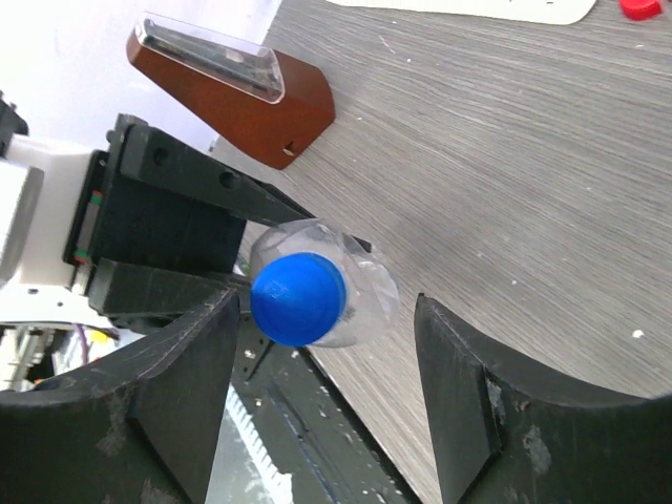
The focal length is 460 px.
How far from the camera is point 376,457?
37.5cm

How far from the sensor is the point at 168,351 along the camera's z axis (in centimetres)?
9.4

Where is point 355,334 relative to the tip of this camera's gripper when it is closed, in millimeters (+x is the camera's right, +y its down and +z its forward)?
(12, 17, 39)

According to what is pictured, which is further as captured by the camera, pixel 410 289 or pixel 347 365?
pixel 347 365

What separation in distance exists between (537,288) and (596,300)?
0.038 meters

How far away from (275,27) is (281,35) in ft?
0.084

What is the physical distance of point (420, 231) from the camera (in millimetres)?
386

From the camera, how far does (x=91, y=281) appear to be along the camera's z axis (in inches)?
7.45

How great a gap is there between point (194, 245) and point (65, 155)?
71 mm

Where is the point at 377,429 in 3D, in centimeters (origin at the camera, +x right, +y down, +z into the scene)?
(3.5, 14.9, 37.8)

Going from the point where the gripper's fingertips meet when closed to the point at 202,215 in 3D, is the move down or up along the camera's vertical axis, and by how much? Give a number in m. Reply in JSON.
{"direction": "up", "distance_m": 0.036}

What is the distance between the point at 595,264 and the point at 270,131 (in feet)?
1.105

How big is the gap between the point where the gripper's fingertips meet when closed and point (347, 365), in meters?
0.280

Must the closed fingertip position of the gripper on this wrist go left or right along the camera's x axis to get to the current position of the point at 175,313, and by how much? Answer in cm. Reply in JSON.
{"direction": "left", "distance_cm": 6.7}

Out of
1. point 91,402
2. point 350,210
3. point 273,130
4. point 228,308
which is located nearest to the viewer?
point 91,402

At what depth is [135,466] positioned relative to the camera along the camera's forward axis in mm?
74

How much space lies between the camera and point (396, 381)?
0.373 m

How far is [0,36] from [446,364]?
26.47 inches

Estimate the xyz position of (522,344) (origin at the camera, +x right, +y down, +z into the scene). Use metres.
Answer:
(0.127, 0.063, 0.308)

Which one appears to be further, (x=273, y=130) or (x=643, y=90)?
(x=273, y=130)

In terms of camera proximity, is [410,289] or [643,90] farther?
[410,289]

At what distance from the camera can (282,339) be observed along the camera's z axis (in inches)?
5.82

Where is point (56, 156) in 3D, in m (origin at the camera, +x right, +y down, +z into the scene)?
(-0.107, -0.036, 0.172)

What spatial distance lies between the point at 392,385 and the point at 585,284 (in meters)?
0.169

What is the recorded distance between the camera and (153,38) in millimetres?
394

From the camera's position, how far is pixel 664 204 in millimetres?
265

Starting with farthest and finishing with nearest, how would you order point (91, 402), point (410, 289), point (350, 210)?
point (350, 210), point (410, 289), point (91, 402)
